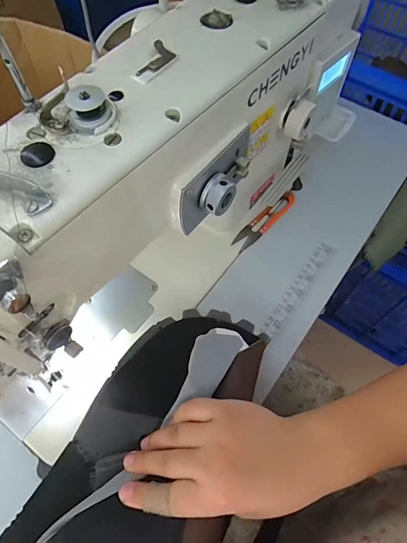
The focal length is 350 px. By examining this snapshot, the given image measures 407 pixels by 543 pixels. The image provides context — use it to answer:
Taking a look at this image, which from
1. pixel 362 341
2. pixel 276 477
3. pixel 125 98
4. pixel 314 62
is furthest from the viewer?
pixel 362 341

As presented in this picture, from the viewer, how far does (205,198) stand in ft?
1.049

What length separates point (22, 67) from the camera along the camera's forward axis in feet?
3.033

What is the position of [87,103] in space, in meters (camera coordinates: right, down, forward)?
(-0.076, -0.109, 0.233)

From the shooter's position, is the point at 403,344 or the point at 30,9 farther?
the point at 30,9

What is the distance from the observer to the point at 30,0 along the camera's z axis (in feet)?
4.297

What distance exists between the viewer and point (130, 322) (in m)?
0.416

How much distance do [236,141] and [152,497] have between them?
0.999 feet

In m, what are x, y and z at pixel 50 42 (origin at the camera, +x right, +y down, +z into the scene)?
(-0.380, -0.570, 0.896)

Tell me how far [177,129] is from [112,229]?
0.086m

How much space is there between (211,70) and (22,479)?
0.410 metres

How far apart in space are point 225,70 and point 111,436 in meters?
0.317

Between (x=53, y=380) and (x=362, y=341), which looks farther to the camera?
(x=362, y=341)

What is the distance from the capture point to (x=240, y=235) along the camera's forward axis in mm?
470

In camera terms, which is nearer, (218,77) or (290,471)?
(290,471)

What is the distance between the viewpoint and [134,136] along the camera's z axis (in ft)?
0.792

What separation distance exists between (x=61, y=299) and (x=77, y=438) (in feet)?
0.396

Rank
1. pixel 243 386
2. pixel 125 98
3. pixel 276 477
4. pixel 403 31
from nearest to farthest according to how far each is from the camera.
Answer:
pixel 276 477, pixel 125 98, pixel 243 386, pixel 403 31

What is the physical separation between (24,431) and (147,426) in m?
0.143

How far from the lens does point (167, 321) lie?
1.192 ft

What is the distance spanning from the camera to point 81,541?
24.0 cm

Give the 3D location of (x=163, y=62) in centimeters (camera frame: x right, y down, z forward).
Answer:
(-3.0, -16.0, 27.3)

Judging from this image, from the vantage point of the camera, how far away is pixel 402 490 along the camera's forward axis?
0.316m
